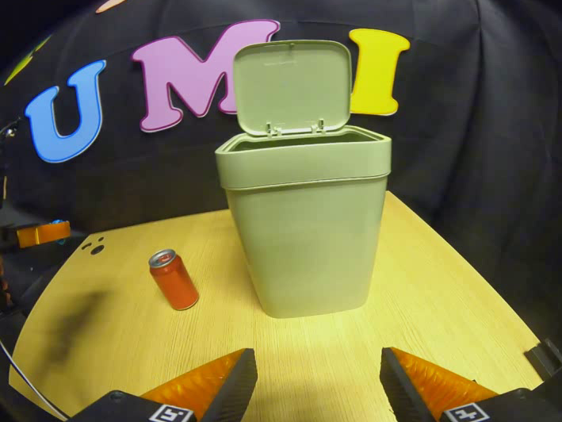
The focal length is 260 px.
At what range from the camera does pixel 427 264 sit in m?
0.42

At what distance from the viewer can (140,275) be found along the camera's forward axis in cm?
52.5

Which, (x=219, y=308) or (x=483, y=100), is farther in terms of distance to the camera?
(x=483, y=100)

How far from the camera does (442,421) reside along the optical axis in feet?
0.14

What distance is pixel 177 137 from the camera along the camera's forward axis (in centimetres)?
58.9

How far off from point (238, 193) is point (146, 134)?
18.55 inches

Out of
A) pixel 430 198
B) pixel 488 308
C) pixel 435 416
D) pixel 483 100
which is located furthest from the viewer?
pixel 430 198

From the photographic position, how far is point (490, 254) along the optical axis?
0.60 meters

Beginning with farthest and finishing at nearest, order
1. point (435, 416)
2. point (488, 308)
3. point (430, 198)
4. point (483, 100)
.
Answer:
point (430, 198) > point (483, 100) > point (488, 308) > point (435, 416)

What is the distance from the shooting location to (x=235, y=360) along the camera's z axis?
11.7 centimetres

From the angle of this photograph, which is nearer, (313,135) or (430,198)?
(313,135)

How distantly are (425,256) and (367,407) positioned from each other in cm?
35.3

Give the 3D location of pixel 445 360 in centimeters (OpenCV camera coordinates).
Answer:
(21.5, 21.9, 22.9)

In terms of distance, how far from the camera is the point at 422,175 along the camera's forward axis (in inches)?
28.24

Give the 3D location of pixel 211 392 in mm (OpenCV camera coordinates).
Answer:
(-35, 88, 83)

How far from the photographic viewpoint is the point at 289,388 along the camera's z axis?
0.25m

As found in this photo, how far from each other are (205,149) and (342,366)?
1.993ft

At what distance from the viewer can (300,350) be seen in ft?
0.99

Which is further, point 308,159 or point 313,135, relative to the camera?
point 313,135

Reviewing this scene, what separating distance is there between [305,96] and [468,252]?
29.46 inches

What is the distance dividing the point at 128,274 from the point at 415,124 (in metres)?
0.88

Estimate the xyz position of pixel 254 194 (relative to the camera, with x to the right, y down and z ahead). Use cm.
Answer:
(-2.9, -2.0, 27.1)

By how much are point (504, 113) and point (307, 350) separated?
0.82m
